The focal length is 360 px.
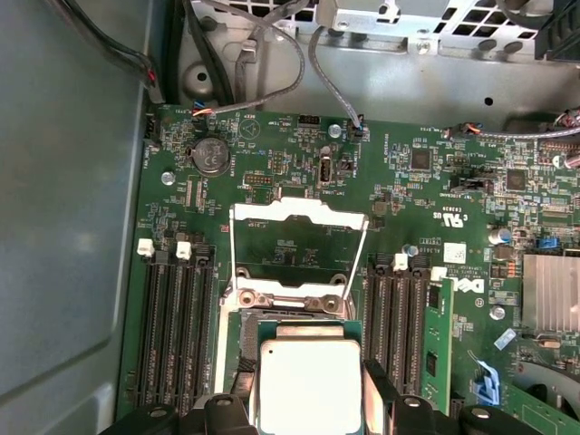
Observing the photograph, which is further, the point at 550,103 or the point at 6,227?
the point at 550,103

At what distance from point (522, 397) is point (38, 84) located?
0.243 metres

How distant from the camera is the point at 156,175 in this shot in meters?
0.207

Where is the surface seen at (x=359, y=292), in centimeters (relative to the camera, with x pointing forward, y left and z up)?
(20.4, -3.9, -4.0)

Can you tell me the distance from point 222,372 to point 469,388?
141 millimetres

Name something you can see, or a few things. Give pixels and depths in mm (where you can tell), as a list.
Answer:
- cpu cover [299, 211]
- motherboard [272, 154]: 210 mm

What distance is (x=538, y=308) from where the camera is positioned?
0.196 m

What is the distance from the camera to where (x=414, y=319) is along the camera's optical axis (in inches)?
7.91

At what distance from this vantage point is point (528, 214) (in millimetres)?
211

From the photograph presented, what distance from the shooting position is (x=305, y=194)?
209mm

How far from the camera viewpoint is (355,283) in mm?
205

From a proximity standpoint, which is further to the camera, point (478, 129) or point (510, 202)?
point (510, 202)

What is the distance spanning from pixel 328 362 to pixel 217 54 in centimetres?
19.5

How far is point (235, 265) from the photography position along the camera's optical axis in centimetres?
20.2

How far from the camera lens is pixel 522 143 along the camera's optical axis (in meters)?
0.215

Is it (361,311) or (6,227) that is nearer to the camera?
(6,227)

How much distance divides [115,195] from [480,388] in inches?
8.87

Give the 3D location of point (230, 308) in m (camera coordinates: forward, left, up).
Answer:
(0.200, 0.033, -0.049)
